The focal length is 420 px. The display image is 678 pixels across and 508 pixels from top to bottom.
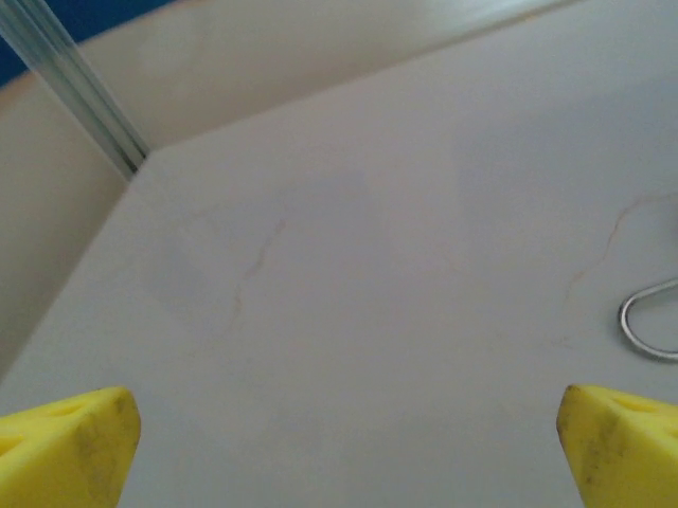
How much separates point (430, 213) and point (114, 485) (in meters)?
0.212

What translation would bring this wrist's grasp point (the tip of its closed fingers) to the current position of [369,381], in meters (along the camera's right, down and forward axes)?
(0.012, 0.024, 0.097)

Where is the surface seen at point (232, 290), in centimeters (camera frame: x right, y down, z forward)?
(-6.9, 2.4, 27.0)

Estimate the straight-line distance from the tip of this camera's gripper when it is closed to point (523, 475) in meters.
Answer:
0.091

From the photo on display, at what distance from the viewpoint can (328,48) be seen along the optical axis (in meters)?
0.455

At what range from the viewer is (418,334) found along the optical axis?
0.652 feet

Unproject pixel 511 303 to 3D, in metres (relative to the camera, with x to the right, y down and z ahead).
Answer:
(0.080, 0.023, 0.194)

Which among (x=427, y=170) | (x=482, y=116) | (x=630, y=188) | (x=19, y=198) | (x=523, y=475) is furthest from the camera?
(x=19, y=198)

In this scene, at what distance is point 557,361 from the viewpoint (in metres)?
0.167

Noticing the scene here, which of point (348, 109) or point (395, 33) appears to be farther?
point (395, 33)

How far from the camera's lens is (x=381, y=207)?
0.278 m

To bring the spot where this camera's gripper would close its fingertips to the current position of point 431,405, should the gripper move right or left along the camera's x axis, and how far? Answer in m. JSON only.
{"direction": "right", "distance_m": 0.037}

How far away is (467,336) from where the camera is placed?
0.622 feet

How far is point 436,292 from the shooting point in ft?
0.697

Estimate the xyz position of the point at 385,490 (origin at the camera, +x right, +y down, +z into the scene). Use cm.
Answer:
(1.7, 8.9, 15.5)

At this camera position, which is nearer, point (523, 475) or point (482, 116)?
point (523, 475)

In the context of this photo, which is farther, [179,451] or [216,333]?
[216,333]

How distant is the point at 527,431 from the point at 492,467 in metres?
0.019

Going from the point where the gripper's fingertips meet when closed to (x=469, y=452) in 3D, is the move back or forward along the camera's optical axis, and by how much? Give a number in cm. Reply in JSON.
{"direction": "forward", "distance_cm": 6.1}

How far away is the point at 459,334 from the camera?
7.53 inches

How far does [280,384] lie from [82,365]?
0.499 ft

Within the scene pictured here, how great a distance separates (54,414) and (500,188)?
240mm

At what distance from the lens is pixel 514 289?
198 millimetres

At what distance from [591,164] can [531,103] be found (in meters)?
0.089

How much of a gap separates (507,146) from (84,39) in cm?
46.2

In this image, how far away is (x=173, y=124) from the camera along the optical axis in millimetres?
516

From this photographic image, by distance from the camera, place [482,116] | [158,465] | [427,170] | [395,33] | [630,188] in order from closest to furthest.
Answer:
[158,465] < [630,188] < [427,170] < [482,116] < [395,33]
